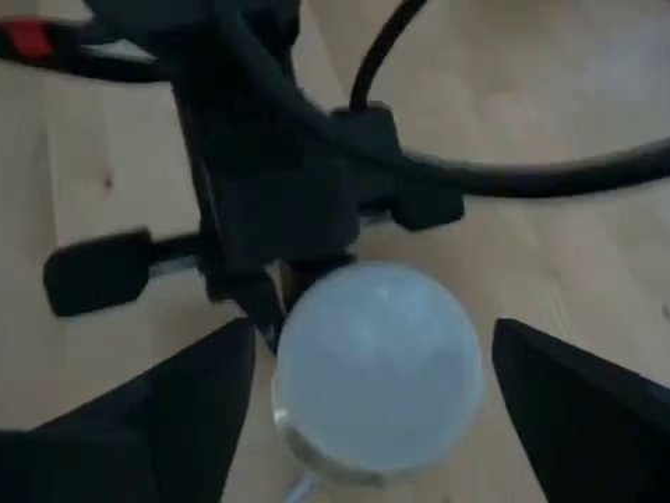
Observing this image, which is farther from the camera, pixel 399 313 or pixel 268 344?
pixel 268 344

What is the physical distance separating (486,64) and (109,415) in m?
0.36

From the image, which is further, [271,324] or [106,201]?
[106,201]

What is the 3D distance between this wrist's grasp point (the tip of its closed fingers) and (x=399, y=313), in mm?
27

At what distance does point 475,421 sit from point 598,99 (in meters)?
0.25

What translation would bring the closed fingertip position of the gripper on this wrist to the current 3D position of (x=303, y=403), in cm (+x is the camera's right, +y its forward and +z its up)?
(-1.8, 2.0, -2.4)

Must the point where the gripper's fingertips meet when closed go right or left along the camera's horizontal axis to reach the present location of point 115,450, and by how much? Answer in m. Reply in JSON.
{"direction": "left", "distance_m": 0.034}

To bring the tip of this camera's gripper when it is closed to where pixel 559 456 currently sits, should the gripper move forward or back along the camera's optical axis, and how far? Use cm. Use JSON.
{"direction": "back", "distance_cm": 2.9}

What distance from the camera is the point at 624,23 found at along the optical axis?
0.36 metres

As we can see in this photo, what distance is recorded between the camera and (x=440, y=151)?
0.32 meters

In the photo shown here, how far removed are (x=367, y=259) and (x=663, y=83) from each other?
0.861 feet

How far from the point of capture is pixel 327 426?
12.7 cm

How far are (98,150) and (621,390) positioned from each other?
34.1cm

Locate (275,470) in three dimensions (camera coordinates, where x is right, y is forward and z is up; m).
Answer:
(-0.032, 0.245, -0.118)

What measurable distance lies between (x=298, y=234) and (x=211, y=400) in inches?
3.50

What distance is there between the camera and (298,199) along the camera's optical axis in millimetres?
155

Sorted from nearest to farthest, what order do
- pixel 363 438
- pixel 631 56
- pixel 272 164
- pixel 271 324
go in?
pixel 363 438 < pixel 272 164 < pixel 271 324 < pixel 631 56

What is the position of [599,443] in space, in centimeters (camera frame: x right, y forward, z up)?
(4.1, 7.0, -3.0)

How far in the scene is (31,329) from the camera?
273mm

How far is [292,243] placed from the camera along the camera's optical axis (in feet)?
0.53

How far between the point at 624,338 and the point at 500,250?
0.286ft

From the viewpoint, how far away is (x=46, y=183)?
12.19 inches

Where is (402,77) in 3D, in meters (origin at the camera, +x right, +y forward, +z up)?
(0.051, 0.342, 0.130)

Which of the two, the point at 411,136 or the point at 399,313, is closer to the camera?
the point at 399,313

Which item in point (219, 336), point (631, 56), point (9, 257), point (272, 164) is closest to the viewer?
point (219, 336)

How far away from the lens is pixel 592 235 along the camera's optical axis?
0.29 meters

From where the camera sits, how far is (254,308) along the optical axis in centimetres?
20.7
